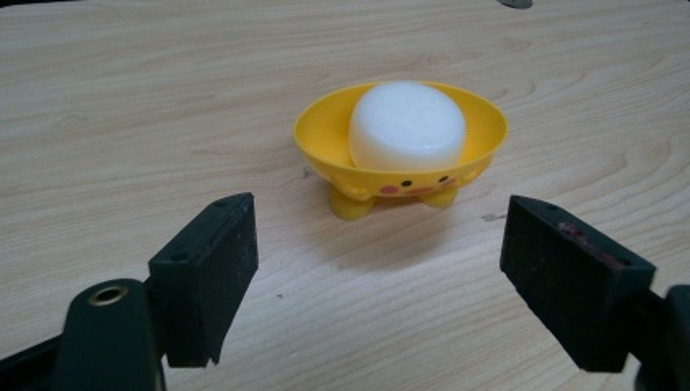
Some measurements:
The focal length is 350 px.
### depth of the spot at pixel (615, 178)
Around 0.270 m.

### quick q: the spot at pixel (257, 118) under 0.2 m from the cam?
No.

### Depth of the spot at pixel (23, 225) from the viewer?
Around 0.205 m.

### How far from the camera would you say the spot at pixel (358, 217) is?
Around 0.226 m.

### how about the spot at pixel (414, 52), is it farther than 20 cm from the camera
Yes.

